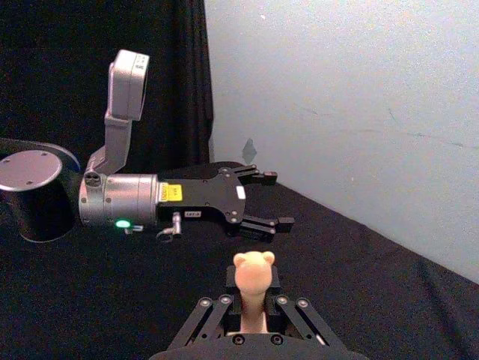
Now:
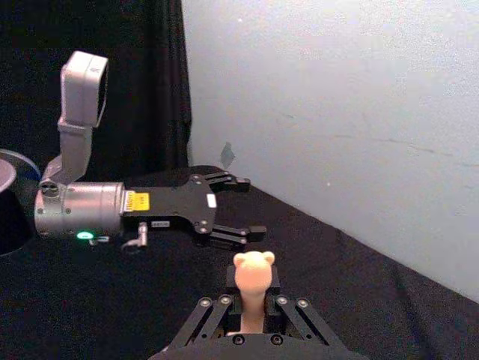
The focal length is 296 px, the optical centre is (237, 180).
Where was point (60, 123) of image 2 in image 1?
[106, 117]
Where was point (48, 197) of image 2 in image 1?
[90, 187]
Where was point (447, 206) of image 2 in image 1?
[478, 201]
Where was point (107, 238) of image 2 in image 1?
[141, 227]
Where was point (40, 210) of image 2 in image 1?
[84, 199]
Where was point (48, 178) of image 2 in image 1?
[91, 169]
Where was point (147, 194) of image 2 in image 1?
[179, 186]
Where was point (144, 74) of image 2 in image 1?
[167, 72]
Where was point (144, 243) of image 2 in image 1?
[178, 231]
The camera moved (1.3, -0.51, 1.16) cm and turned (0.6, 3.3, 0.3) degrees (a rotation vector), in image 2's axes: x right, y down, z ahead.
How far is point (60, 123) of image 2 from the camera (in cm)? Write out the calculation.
Same point in image 1: (106, 117)
Lens distortion: small
Without the rotation = (106, 117) rotated by (-0.6, -3.3, -0.3) degrees = (85, 119)
Shift in x = 85 - 60 = 25 px
Pixels from centre = 85 - 237 = -152 px
Depth = (focal length × move right - pixels from centre × move ahead) / shift = (296 × 1.3 - (-152) × 1.16) / 25 = (384.8 - (-176.32)) / 25 = 561.12 / 25 = 22.4 cm
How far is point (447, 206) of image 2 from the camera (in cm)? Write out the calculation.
Same point in image 1: (478, 201)
Lens distortion: small
Without the rotation = (478, 201) rotated by (-0.6, -3.3, -0.3) degrees = (451, 202)
Shift in x = 451 - 447 = 4 px, too small to triangulate
Depth ≈ 38.6 cm
